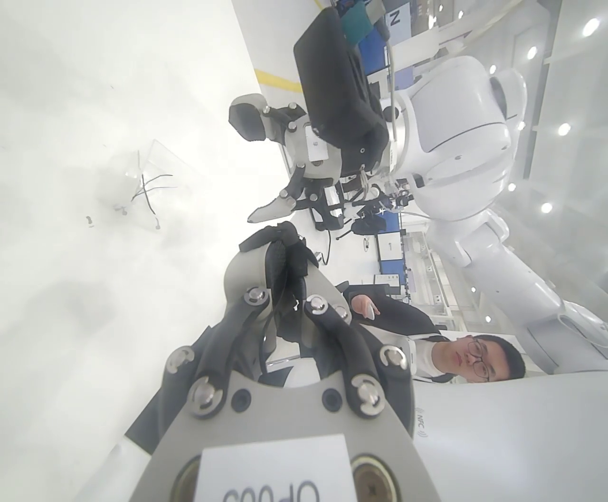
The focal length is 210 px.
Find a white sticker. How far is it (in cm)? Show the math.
Location: (309, 469)
Edges: (200, 468), (350, 468)
Size in the image = 350 - 200 = 150 px
Actual size ≈ 3.4 cm
Distance = focal length × actual size / size in the image = 210 × 3.4 / 150 = 4.8 cm
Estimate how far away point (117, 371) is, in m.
0.236
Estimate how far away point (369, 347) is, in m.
0.077
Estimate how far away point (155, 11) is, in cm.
31.5
